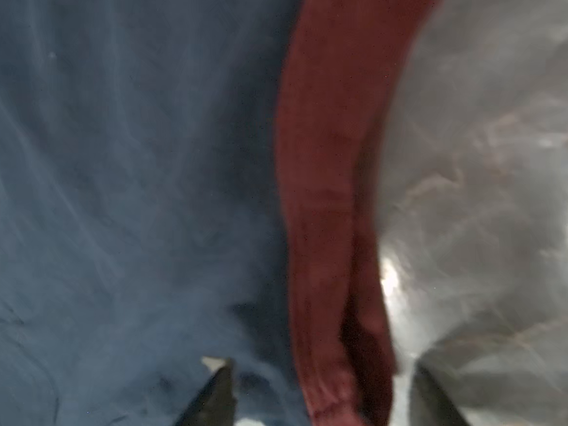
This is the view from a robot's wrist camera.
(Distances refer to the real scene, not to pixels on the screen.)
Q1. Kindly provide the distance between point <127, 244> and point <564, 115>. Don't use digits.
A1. five inches

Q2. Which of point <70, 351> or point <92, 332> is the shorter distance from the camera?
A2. point <92, 332>

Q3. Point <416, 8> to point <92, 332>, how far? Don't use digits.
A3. seven inches

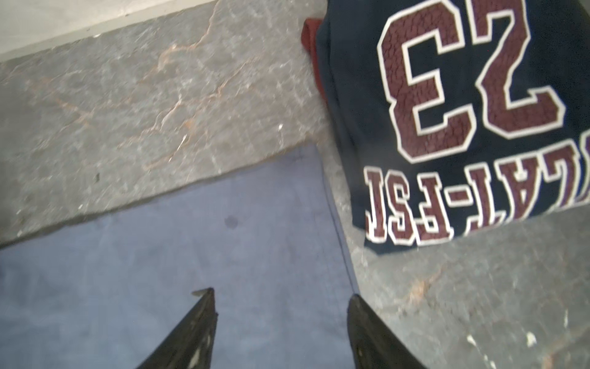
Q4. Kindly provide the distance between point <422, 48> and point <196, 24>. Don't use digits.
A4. ten inches

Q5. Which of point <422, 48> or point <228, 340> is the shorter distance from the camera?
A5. point <422, 48>

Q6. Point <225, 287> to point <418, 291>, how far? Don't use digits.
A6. seven inches

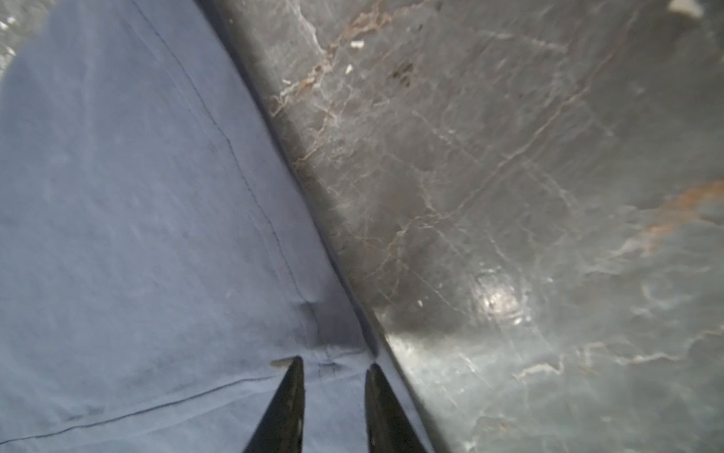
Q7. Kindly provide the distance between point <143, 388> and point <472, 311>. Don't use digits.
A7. six inches

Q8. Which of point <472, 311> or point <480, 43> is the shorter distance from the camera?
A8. point <480, 43>

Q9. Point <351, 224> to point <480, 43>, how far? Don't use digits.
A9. three inches

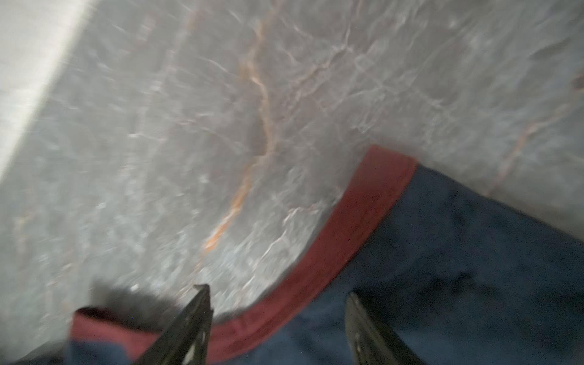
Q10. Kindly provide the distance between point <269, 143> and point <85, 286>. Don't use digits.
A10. eight inches

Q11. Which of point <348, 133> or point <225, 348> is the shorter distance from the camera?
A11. point <348, 133>

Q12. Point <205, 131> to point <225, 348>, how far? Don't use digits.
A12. five inches

